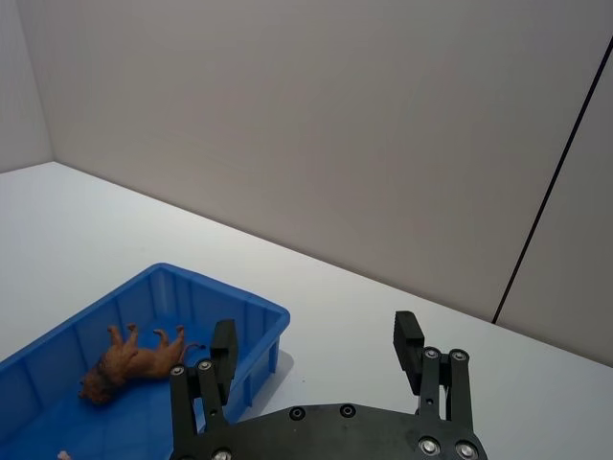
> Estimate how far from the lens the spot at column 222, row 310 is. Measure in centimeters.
about 41.4 cm
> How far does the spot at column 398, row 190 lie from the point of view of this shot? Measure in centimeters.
about 50.1 cm
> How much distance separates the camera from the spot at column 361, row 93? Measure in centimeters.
about 47.6 cm
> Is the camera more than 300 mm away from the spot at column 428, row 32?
yes
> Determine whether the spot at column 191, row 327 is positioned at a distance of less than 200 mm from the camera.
no
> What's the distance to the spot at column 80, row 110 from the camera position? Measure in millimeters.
about 766 mm
